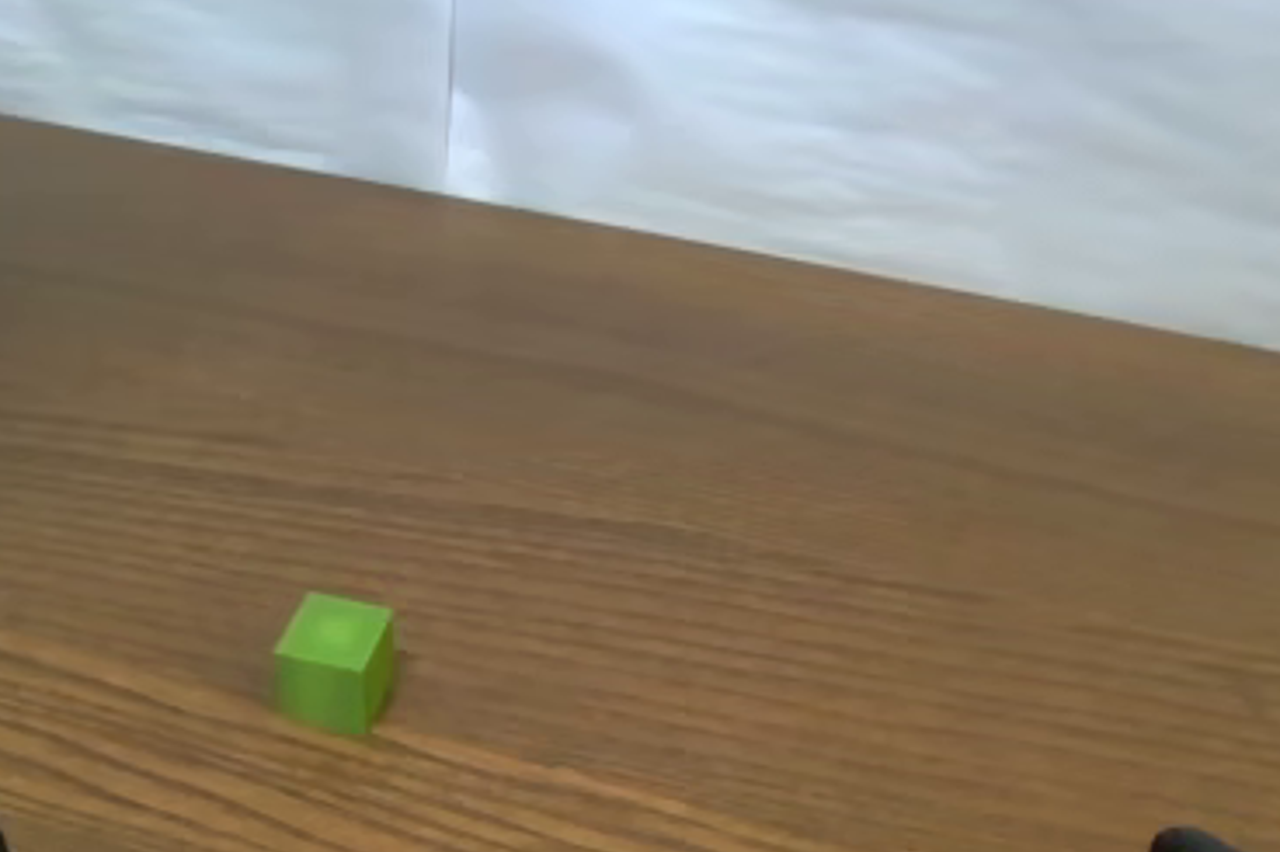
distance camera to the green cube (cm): 32
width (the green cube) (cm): 3
